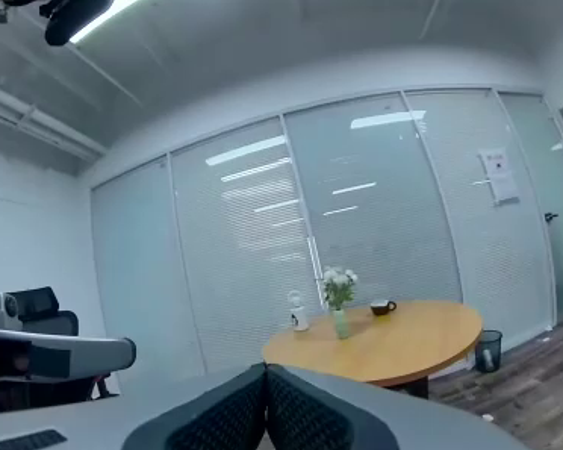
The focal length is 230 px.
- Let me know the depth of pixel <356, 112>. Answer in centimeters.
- ~179.1cm
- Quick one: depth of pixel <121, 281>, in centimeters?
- ~182.3cm
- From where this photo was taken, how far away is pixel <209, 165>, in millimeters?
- ~1884mm
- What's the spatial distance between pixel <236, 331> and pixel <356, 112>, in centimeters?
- ~200.2cm
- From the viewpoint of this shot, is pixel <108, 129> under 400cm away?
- yep
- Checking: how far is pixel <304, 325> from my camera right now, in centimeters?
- ~113.7cm
